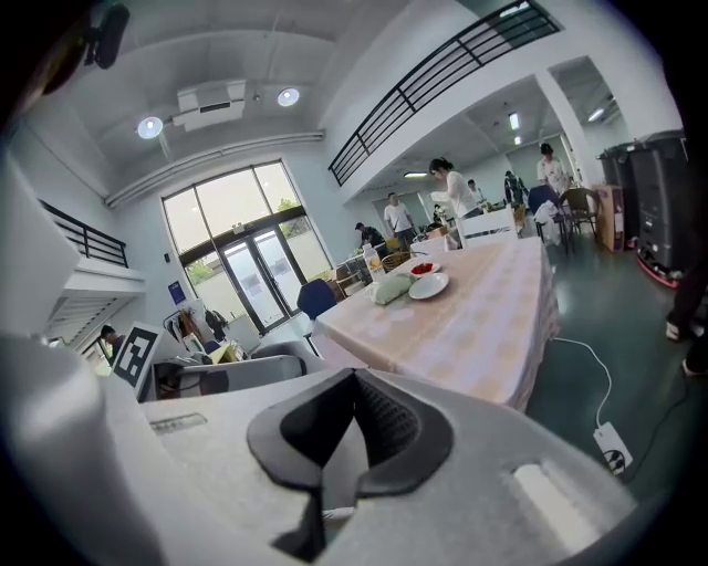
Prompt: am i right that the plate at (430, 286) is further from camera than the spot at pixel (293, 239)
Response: no

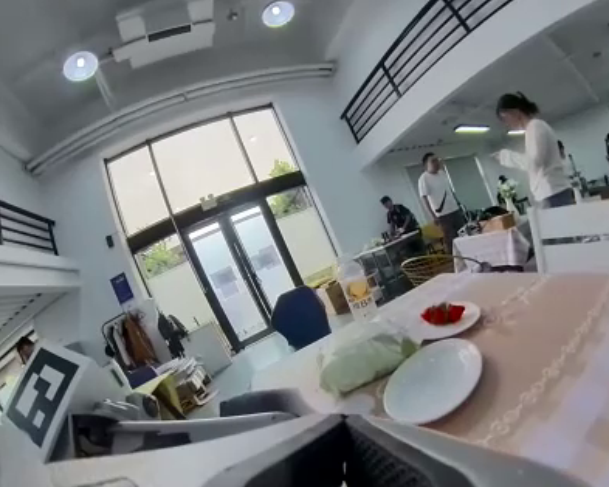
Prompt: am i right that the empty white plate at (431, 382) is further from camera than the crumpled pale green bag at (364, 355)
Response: no

